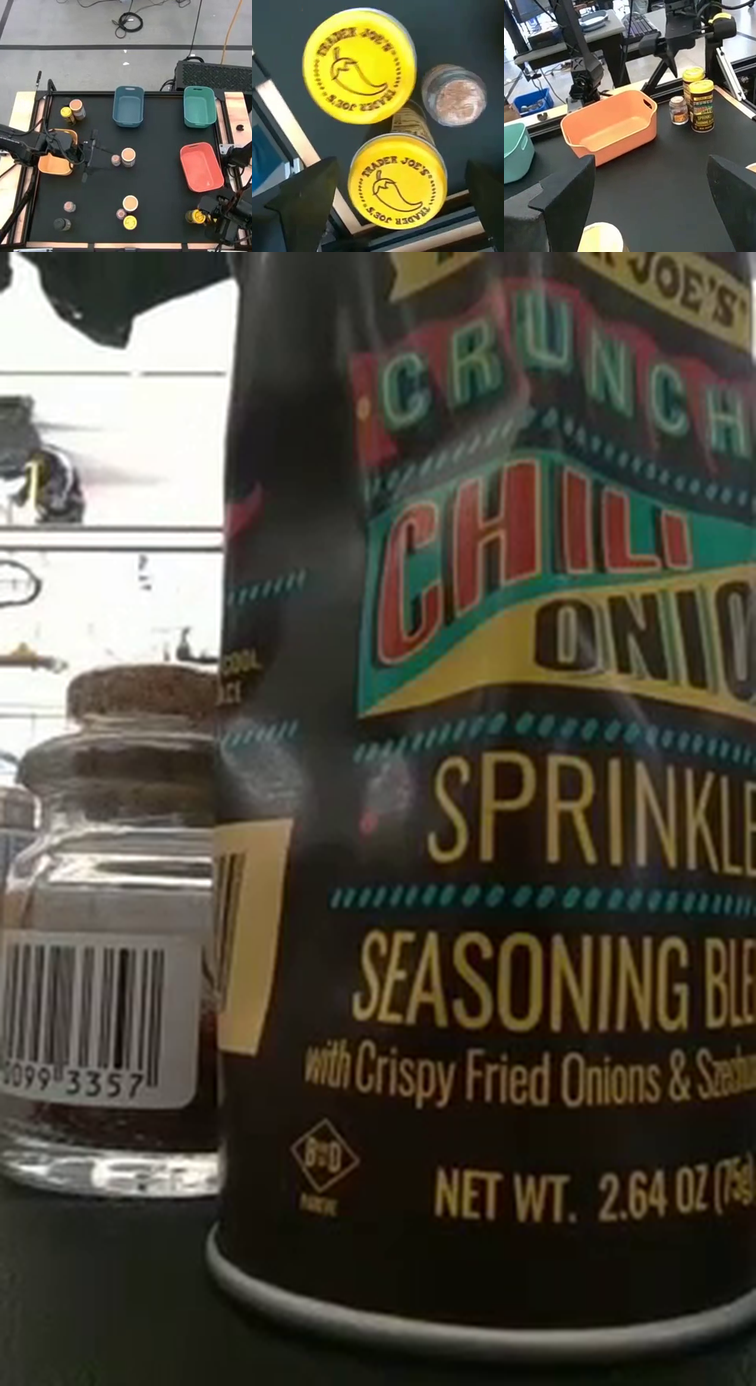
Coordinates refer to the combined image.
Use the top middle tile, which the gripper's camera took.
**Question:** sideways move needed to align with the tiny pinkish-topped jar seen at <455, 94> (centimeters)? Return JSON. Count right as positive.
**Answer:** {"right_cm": 3.5}

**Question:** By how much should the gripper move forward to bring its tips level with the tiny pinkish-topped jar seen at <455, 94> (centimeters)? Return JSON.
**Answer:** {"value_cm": 4.3}

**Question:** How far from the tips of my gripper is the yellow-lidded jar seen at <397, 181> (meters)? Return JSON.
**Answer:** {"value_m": 0.008}

